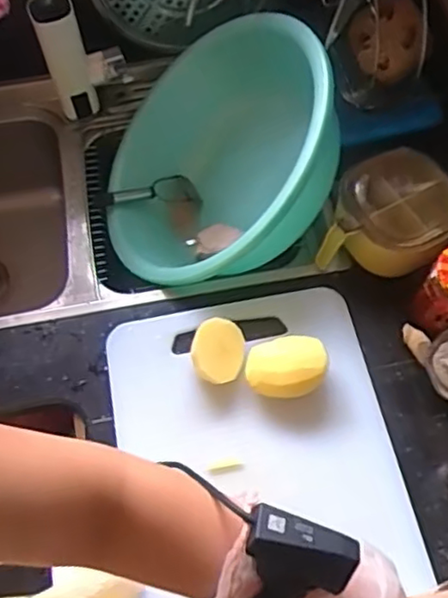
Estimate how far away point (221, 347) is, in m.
0.69
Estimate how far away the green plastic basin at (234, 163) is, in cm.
88.4
